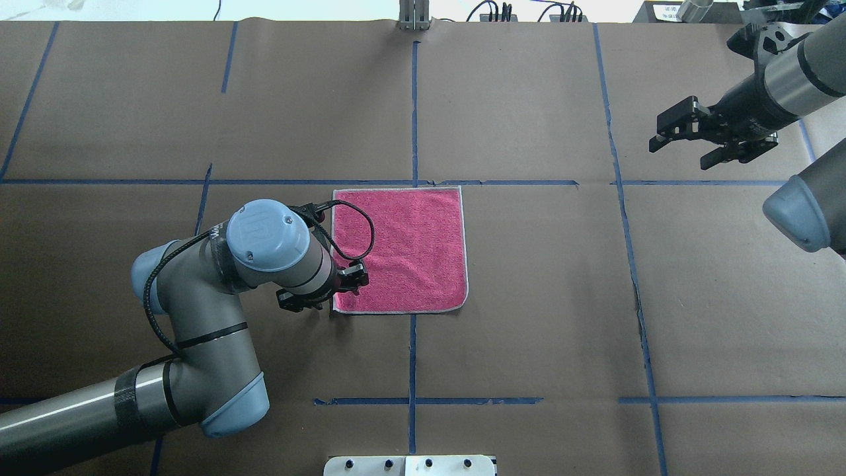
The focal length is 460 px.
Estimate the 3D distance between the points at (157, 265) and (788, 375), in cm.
96.5
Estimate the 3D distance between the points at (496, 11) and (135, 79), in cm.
83.3
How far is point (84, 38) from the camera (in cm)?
102.0
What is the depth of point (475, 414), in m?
0.748
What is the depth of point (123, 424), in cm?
47.1
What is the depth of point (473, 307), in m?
0.813
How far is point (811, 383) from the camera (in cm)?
77.2
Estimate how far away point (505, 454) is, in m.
0.730
